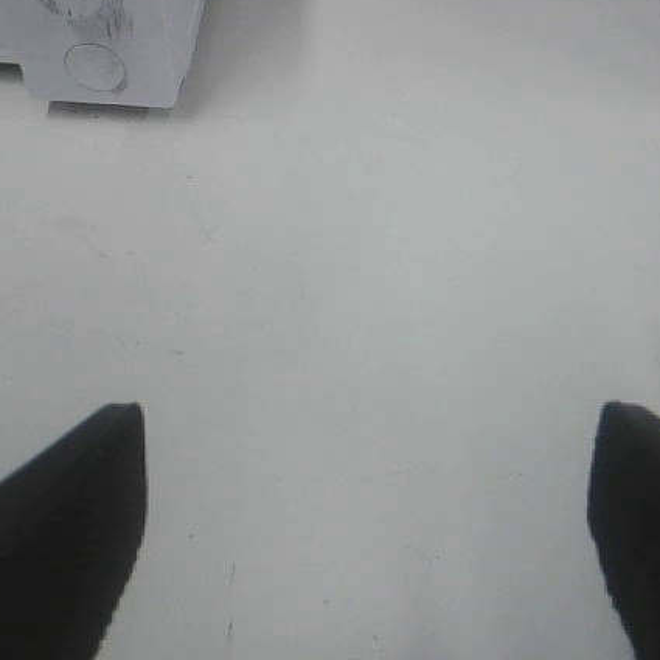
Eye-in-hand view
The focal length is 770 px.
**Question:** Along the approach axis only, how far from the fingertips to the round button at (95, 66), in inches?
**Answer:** 15.5 in

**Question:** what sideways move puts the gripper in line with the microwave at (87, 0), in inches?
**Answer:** Left: 5.8 in

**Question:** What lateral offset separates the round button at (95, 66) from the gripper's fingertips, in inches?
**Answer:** Left: 6.4 in

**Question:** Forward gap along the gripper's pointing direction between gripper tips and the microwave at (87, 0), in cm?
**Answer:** 35.3 cm

